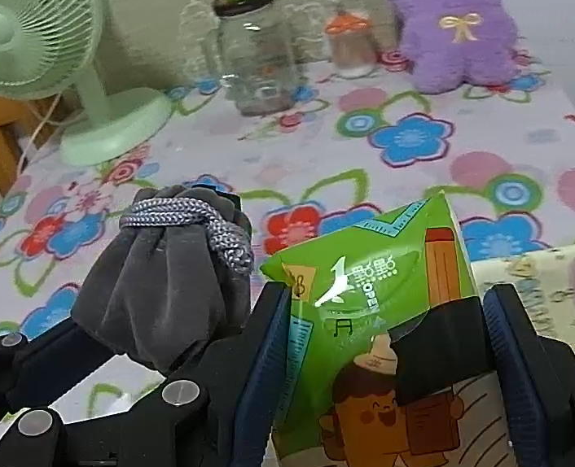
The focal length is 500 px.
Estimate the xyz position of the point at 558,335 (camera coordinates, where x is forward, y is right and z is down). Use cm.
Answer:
(23.4, 13.9, 5.8)

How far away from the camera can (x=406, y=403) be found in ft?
0.328

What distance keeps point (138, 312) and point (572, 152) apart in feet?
1.347

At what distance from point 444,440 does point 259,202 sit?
38.0 centimetres

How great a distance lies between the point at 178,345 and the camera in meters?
0.128

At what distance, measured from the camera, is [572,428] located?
0.067m

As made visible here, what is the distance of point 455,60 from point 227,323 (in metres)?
0.468

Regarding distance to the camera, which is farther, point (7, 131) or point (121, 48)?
point (7, 131)

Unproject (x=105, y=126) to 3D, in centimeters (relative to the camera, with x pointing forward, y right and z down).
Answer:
(63.3, -24.8, -13.4)

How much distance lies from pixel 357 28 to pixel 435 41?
96mm

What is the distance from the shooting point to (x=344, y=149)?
494 millimetres

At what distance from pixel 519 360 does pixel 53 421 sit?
85 millimetres

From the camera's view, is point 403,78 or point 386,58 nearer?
point 403,78

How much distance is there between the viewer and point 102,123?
639 millimetres

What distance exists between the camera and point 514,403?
0.273 feet

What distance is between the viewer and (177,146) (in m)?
0.587

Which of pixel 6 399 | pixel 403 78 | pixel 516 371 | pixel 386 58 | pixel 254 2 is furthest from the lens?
pixel 386 58

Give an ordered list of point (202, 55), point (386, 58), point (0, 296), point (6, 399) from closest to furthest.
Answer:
point (6, 399) → point (0, 296) → point (386, 58) → point (202, 55)

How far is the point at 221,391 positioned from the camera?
8.7 cm

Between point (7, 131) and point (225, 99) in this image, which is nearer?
point (225, 99)

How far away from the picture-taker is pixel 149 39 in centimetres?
68.8

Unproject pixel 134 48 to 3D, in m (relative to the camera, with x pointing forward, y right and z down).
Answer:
(0.699, -0.240, -0.268)

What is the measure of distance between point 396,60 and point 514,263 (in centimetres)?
47.8
